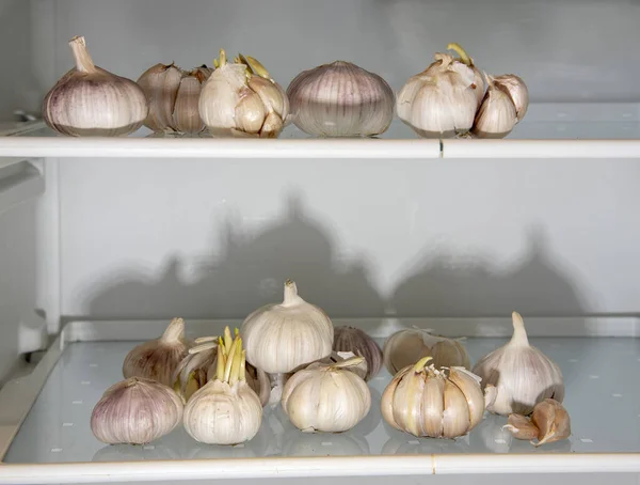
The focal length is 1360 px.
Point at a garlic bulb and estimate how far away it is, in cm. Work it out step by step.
Position in the image: (225, 402)
Opposite edges: (216, 443), (238, 335)
Span in pixels = sqrt((238 - 216)**2 + (443 - 335)**2) = 110 px
True span ~ 6.2 cm
Distance = focal length * true span / span in pixels = 1360 * 6.2 / 110 = 76.7 cm
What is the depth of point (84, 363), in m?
0.939
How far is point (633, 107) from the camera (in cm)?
96.9
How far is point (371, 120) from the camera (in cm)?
79.5
